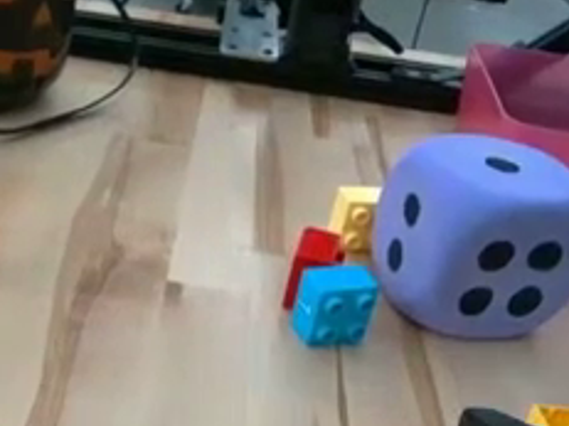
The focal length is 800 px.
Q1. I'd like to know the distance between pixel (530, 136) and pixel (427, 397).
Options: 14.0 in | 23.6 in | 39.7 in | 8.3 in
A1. 8.3 in

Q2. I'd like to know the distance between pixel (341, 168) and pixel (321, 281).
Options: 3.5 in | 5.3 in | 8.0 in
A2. 8.0 in

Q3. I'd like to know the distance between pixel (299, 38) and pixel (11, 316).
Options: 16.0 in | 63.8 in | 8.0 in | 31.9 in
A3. 16.0 in

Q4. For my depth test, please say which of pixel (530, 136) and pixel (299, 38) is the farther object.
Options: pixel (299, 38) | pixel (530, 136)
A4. pixel (299, 38)

